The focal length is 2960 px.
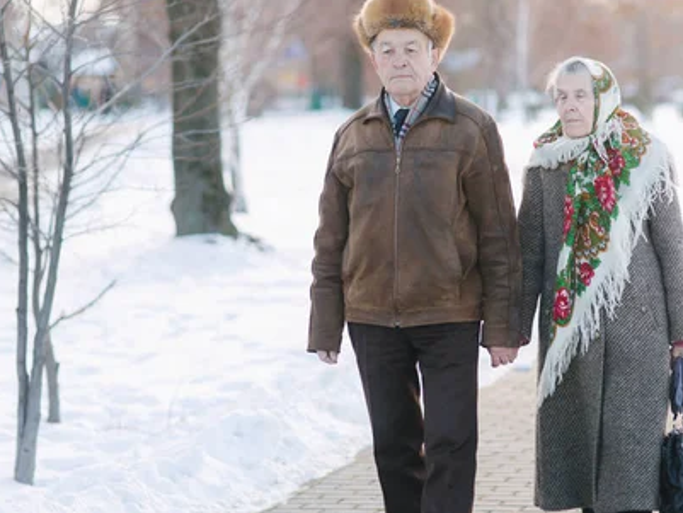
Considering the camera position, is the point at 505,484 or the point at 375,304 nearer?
the point at 375,304

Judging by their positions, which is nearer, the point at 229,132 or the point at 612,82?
the point at 612,82

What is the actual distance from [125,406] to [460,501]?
7287 millimetres

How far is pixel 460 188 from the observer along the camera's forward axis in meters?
9.01

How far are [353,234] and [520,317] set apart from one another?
59cm

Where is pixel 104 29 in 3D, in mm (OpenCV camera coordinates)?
(-1246, -1192, 15596)

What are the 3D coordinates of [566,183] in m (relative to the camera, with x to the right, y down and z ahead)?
(0.71, -0.23, 9.28)

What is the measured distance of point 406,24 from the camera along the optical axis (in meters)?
8.84

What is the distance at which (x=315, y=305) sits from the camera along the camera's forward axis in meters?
9.31

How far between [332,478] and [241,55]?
63.2 feet

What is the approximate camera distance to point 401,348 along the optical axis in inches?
364

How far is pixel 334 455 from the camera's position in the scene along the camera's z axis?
13.7 metres

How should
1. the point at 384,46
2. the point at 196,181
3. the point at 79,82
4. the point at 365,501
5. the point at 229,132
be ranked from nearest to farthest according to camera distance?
the point at 384,46 → the point at 365,501 → the point at 79,82 → the point at 196,181 → the point at 229,132

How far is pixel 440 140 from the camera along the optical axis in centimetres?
893

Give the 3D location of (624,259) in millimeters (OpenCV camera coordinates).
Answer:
(873, 11, 9122)

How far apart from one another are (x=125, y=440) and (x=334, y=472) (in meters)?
1.86

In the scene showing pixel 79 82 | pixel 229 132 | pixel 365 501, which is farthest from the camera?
pixel 229 132

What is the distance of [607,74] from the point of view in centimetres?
907

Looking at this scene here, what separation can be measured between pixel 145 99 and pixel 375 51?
11.3 m

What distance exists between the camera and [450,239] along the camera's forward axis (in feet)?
29.3

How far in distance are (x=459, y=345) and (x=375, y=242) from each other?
41 centimetres

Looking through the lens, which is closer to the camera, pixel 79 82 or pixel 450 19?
pixel 450 19

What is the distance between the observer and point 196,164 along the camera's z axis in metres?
28.7
